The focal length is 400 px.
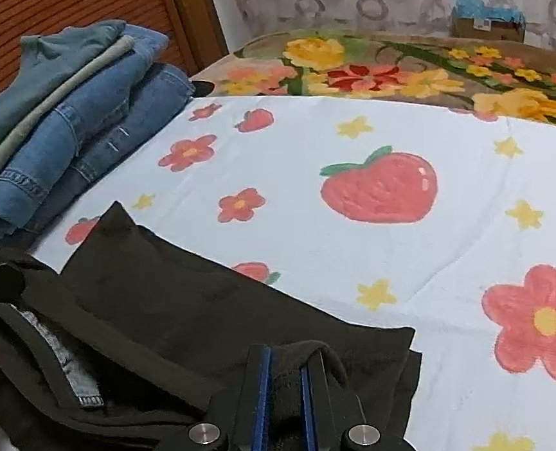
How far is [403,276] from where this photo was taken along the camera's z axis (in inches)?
7.77

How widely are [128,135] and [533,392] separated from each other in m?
0.360

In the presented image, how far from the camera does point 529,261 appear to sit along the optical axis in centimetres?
18.5

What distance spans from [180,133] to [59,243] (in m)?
0.145

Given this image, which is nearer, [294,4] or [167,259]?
[167,259]

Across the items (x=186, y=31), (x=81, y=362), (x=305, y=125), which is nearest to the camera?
(x=81, y=362)

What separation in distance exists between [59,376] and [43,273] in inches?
2.39

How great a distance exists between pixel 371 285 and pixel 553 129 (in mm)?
199

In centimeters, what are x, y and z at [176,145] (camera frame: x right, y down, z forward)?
(-8.7, -7.0, 35.4)

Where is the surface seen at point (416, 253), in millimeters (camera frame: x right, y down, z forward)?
(70, 13, 206)

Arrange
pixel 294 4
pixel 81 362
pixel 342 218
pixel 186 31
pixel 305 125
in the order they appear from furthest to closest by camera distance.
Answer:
1. pixel 294 4
2. pixel 186 31
3. pixel 305 125
4. pixel 342 218
5. pixel 81 362

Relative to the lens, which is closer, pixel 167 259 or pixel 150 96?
pixel 167 259

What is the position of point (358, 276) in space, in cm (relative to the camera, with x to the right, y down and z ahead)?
(4.0, 2.5, 20.4)

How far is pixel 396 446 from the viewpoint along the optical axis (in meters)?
0.073

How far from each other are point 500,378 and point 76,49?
1.322 feet

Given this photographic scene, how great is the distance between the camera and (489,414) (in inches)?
5.42

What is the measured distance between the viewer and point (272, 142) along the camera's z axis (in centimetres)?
31.6

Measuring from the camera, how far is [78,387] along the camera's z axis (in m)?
0.163

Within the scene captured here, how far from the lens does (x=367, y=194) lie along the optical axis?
247 millimetres

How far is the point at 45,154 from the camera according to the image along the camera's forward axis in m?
0.295

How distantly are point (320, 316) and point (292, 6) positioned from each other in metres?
1.963

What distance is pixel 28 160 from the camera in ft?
0.940

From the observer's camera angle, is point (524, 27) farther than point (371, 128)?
Yes
